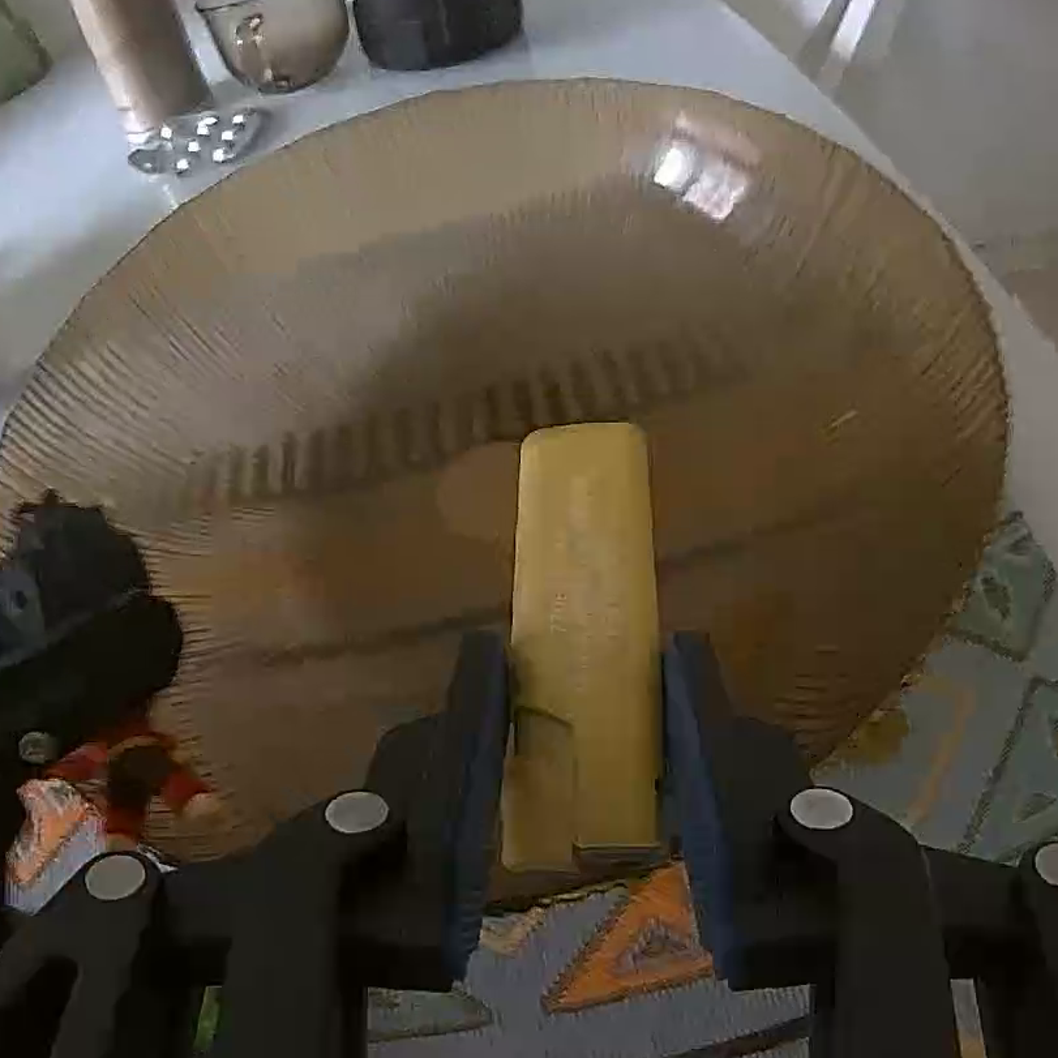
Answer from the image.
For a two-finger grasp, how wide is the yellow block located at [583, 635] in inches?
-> 0.9 inches
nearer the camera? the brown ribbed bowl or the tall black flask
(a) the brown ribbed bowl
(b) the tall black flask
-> a
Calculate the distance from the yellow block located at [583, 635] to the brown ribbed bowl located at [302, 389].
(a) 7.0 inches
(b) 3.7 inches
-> a
